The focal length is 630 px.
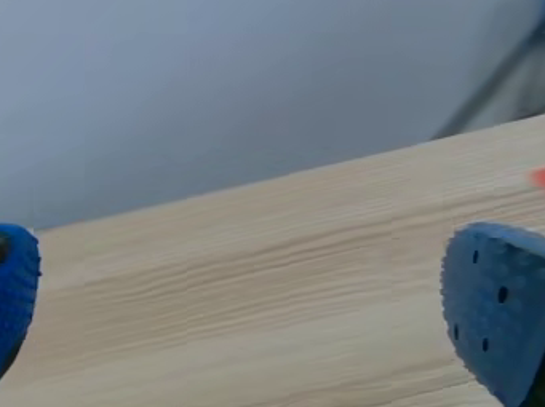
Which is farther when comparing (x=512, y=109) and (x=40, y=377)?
(x=512, y=109)

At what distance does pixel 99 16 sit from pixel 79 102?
88mm

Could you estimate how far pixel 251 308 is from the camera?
41.6 centimetres

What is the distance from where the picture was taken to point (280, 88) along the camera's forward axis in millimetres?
859

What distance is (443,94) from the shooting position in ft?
4.44

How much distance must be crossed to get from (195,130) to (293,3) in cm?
20.7

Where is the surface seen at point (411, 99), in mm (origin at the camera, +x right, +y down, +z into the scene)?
(256, -194, 1229)

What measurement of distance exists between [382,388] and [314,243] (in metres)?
0.12

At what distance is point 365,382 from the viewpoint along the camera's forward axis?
36.7 cm

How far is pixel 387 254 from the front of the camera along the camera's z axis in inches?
17.36

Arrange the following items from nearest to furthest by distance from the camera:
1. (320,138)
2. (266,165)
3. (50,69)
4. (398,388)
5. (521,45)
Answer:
(398,388), (50,69), (266,165), (320,138), (521,45)

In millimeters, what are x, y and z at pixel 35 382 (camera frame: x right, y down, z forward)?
(-152, 116, 386)

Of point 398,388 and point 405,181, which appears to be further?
point 405,181

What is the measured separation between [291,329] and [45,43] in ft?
1.11

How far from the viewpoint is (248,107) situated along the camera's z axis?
0.82 m

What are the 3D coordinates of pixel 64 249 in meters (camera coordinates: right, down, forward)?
(-0.163, 0.036, 0.476)

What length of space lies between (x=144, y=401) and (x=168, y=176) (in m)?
0.41

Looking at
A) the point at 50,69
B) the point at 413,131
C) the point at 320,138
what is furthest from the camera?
the point at 413,131

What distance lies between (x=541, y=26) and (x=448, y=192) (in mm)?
1411

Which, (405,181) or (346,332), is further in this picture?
(405,181)

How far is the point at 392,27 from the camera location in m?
1.05

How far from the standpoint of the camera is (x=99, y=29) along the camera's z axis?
57.8cm

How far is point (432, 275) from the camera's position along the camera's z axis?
0.42 m
